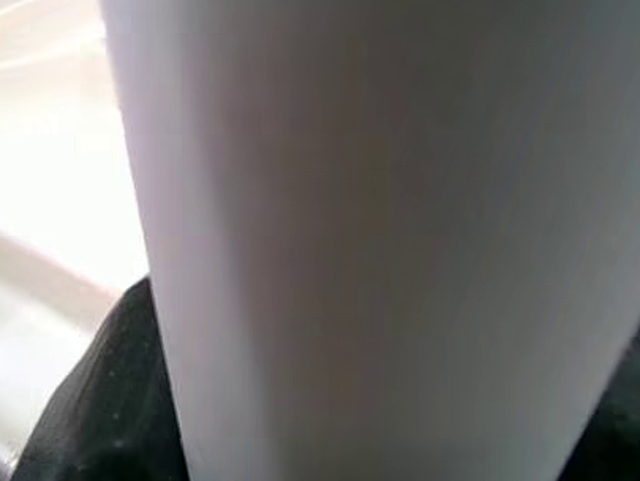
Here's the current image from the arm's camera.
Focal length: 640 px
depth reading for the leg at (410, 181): 5.1 cm
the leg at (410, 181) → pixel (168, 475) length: 3.6 cm
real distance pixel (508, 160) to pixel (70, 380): 4.7 cm
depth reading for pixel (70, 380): 6.5 cm
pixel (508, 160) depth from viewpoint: 5.0 cm
